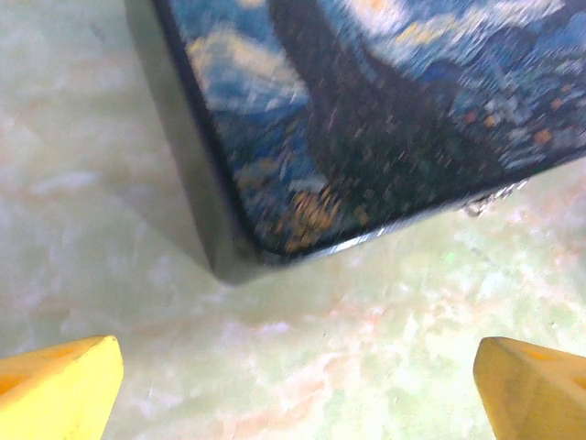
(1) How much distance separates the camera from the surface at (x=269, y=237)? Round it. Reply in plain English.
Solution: The surface at (x=269, y=237) lies at roughly 0.11 metres from the camera.
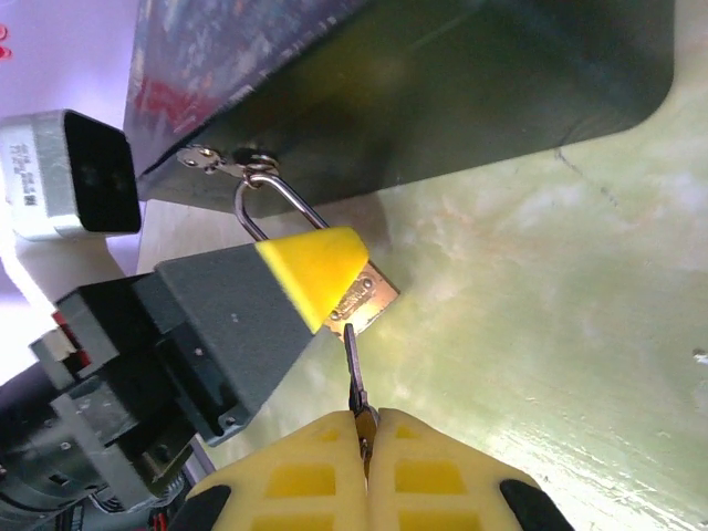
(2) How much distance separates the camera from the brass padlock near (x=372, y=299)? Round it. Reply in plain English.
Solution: The brass padlock near (x=372, y=299) lies at roughly 0.16 metres from the camera.
